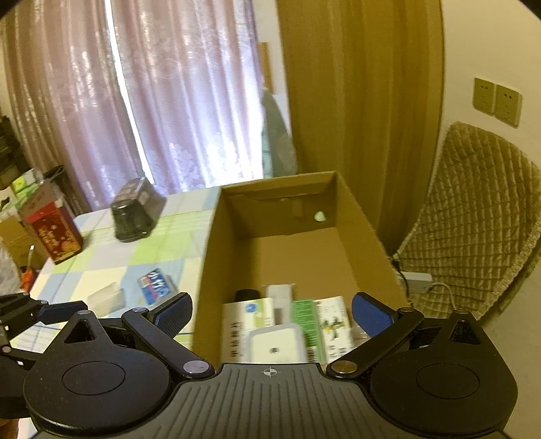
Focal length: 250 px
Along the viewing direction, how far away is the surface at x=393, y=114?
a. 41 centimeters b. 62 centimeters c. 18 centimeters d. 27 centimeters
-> b
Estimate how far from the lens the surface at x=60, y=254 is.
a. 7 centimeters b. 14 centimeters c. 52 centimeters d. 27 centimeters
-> c
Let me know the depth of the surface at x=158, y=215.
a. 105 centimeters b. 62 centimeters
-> b
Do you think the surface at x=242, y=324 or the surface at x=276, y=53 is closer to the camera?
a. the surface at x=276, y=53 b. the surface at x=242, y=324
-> b
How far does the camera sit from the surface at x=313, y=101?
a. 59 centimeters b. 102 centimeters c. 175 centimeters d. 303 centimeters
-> a
